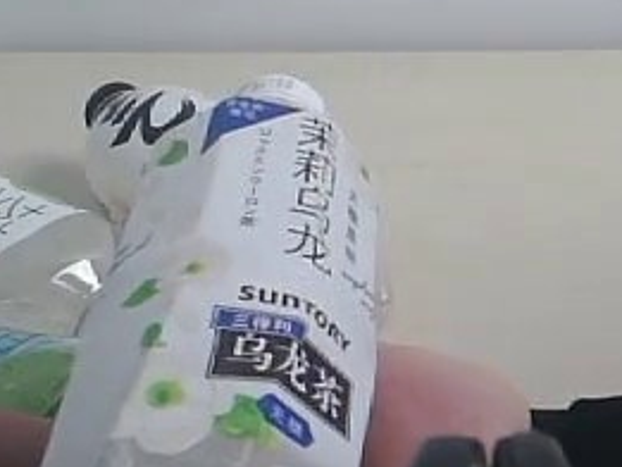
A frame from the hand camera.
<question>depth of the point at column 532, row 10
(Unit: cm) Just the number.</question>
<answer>69</answer>
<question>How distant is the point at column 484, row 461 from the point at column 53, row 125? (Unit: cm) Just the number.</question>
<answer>56</answer>
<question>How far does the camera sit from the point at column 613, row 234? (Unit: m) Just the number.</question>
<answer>0.51</answer>
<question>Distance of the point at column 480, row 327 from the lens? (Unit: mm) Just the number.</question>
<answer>465</answer>
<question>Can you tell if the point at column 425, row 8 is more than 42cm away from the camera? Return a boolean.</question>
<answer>True</answer>
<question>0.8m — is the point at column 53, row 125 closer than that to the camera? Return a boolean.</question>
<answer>True</answer>
